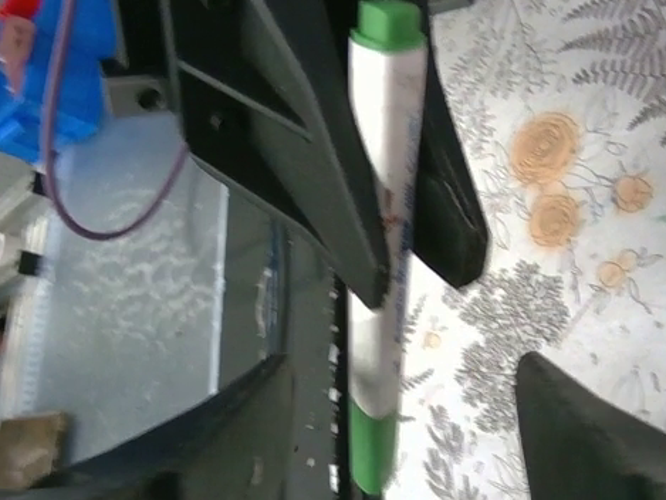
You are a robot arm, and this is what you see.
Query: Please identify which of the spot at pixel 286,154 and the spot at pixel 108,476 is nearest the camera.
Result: spot at pixel 108,476
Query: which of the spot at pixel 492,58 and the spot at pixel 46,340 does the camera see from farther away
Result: spot at pixel 46,340
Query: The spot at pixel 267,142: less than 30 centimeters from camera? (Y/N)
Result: Y
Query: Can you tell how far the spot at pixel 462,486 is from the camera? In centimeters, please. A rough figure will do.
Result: 29
